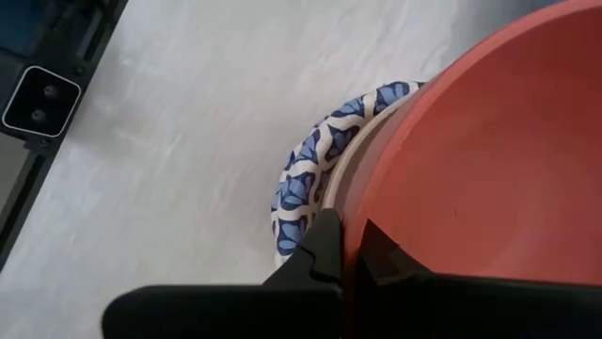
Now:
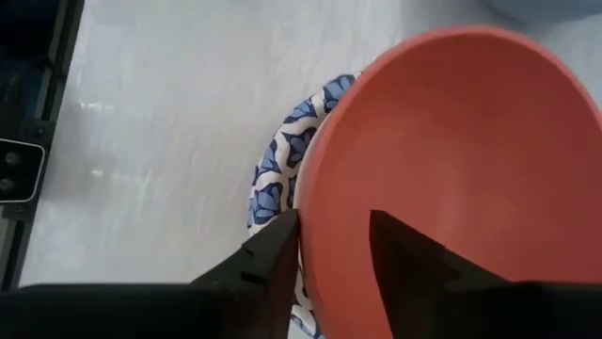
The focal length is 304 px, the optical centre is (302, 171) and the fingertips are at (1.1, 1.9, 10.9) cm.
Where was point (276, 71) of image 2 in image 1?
[324, 63]
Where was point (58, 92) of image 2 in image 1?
[104, 37]
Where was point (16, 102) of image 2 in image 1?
[65, 36]
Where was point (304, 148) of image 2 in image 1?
[344, 144]
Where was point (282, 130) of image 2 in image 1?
[329, 122]
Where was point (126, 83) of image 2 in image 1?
[172, 45]
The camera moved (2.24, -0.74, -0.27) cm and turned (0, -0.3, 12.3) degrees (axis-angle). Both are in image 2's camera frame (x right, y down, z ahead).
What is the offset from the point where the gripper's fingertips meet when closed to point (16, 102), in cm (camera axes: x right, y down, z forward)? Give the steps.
In image 1: (65, 36)
Lens distortion: small
Without the rotation = (65, 36) rotated by (0, 0.3, -12.3) degrees = (44, 90)
Shift in x = 44 − 16 = 28 px
Pixels from centre = 44 − 302 = -258 px
Depth = (focal length × move right − pixels from centre × move ahead) ÷ shift = (304 × 2.24 − (-258) × (-0.27)) ÷ 28 = (680.96 − 69.66) ÷ 28 = 611.3 ÷ 28 = 21.8 cm
Right of the camera ≈ -20.8 cm
Down from the camera ≈ -5.0 cm
Offset = (right, down, depth) − fingertips = (-20.8, -5.0, 21.8) − (1.1, 1.9, 10.9) = (-21.9, -6.9, 10.9) cm
If I closed now, would that point be between the fingertips? no
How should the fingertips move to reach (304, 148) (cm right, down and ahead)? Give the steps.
In image 1: (344, 144)
Lens distortion: small
Without the rotation = (344, 144) rotated by (0, 0.3, -12.3) degrees = (339, 135)
Shift in x = 339 − 304 = 35 px
Pixels from centre = 339 − 302 = 37 px
Depth = (focal length × move right − pixels from centre × move ahead) ÷ shift = (304 × 2.24 − 37 × (-0.27)) ÷ 35 = (680.96 − (-9.99)) ÷ 35 = 690.95 ÷ 35 = 19.7 cm
Right of the camera = (x − centre x) × depth ÷ focal length = (304 − 302) × 19.7 ÷ 304 = 0.1 cm
Down from the camera = (y − centre y) × depth ÷ focal length = (148 − 171) × 19.7 ÷ 304 = -1.5 cm
Offset = (right, down, depth) − fingertips = (0.1, -1.5, 19.7) − (1.1, 1.9, 10.9) = (-1.0, -3.4, 8.8) cm
If I closed now, would that point be between the fingertips? no
